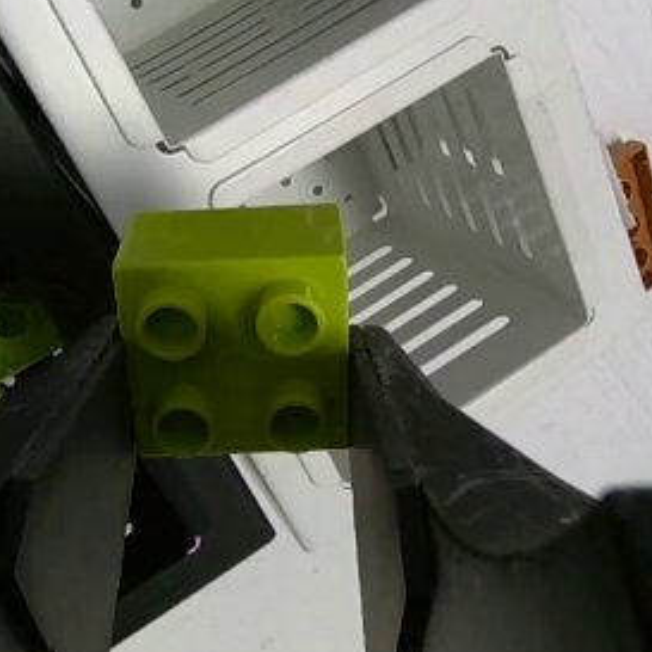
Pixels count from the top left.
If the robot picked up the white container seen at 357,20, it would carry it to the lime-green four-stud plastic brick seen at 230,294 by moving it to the left in the frame.
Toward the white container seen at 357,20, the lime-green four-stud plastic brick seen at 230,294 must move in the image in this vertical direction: up.
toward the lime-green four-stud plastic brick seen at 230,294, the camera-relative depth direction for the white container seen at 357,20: closer
